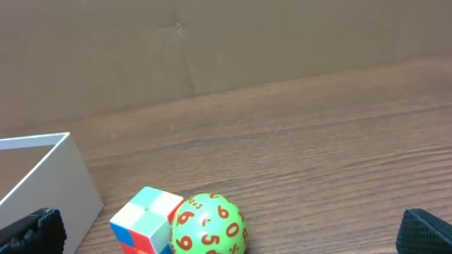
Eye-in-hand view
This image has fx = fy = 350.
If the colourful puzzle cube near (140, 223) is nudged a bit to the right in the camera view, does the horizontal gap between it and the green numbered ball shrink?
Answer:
yes
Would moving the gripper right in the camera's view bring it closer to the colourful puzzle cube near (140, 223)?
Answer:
no
